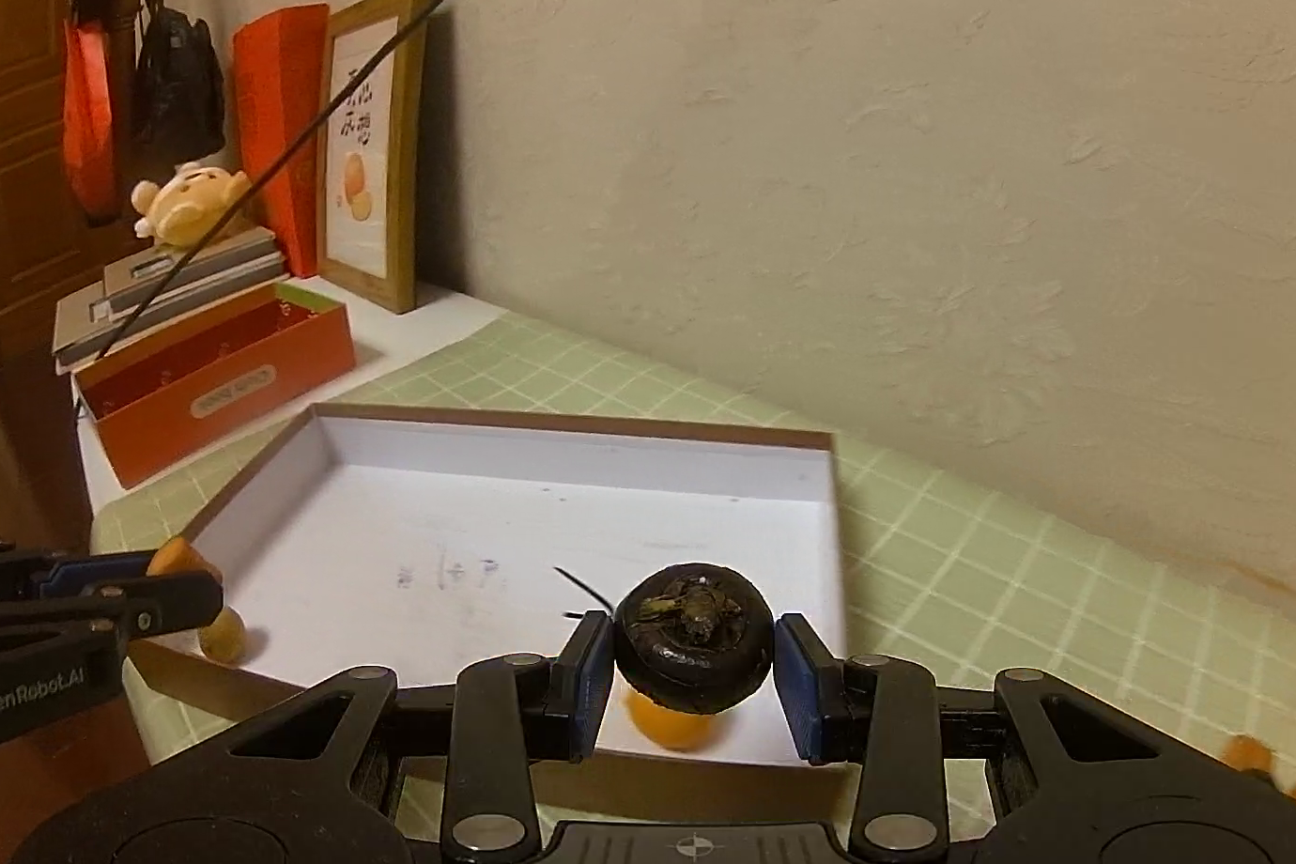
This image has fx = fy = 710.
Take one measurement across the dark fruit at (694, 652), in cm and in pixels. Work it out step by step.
Physical span ≈ 3.0 cm
Opposite edges: (694, 563), (694, 714)
Span in pixels = 714 - 563 = 151 px
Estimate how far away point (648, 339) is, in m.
0.575
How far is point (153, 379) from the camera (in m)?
0.526
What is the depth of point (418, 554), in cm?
35.3
